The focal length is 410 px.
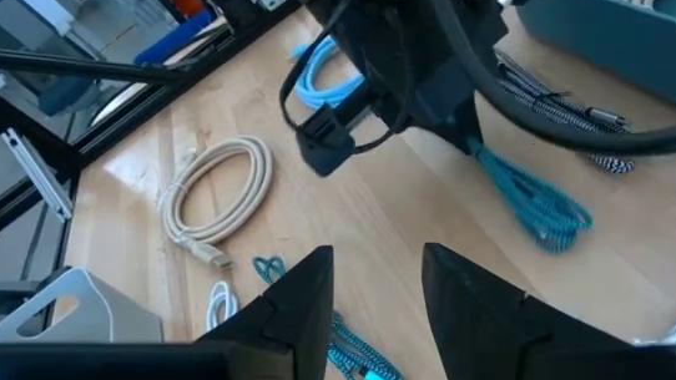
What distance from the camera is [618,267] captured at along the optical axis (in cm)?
21.3

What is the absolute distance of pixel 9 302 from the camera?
1.134 m

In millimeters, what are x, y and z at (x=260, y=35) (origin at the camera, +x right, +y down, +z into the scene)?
(-117, -232, 605)

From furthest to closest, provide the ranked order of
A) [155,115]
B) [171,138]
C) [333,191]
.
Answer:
1. [155,115]
2. [171,138]
3. [333,191]

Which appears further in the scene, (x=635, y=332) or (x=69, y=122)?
(x=69, y=122)

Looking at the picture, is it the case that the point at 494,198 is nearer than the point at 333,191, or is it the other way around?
the point at 494,198

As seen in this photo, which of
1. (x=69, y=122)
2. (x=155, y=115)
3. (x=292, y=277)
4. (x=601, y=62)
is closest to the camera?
(x=292, y=277)

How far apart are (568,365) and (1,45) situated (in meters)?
3.728

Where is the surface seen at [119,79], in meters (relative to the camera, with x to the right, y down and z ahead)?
(-0.318, -0.161, 0.581)

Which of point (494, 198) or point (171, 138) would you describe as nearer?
point (494, 198)

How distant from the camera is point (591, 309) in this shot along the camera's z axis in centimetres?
20.7

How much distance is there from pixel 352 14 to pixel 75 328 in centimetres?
34.1

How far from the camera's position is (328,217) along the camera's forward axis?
33.2 centimetres

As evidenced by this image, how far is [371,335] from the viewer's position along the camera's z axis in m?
0.256

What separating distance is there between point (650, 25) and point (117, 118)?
69.3 centimetres

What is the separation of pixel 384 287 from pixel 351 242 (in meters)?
0.049

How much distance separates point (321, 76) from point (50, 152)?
447 mm

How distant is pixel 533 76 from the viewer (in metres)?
0.312

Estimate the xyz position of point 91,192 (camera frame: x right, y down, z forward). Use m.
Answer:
(-0.355, 0.004, 0.577)

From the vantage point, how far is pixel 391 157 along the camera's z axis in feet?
1.107

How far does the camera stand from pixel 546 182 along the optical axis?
0.829 feet

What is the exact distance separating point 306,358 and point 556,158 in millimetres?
255

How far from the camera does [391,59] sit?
8.37 inches
